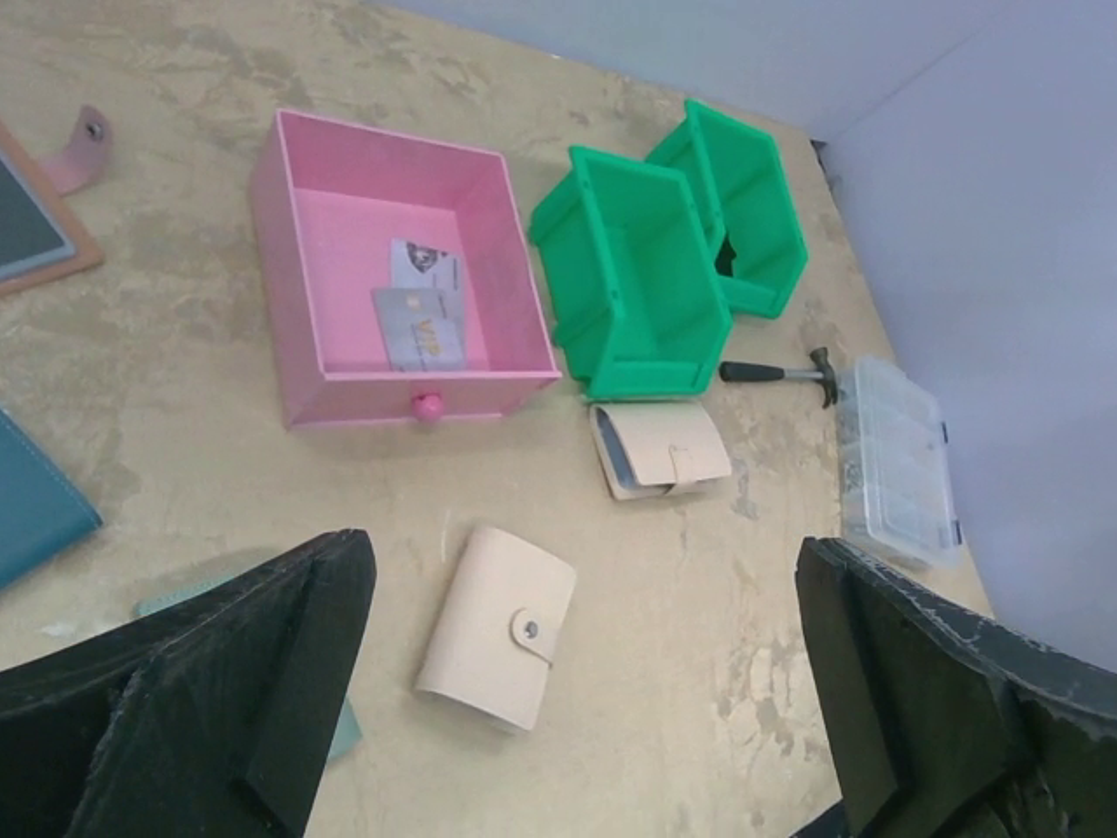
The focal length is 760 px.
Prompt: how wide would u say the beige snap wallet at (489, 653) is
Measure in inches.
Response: 2.8 inches.

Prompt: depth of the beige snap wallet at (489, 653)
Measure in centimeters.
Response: 43.2 centimeters.

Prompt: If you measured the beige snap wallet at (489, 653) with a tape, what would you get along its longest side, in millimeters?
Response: 102 millimeters.

